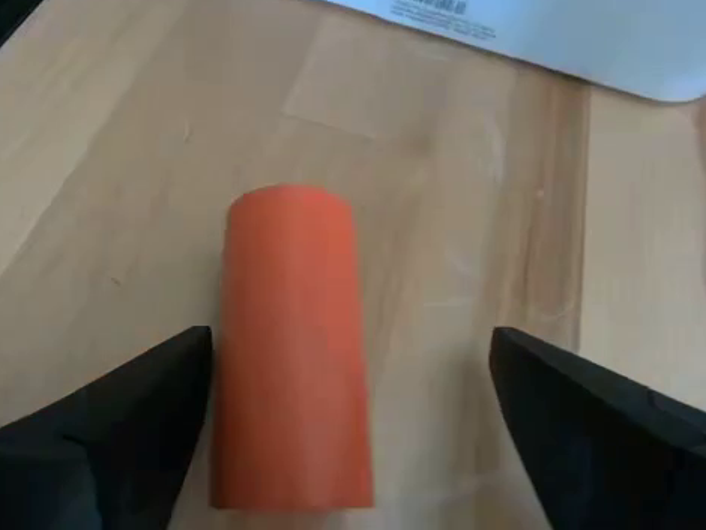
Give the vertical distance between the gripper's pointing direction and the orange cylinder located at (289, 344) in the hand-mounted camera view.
up 1.4 cm
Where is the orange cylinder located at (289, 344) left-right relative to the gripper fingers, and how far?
left 1.4 cm
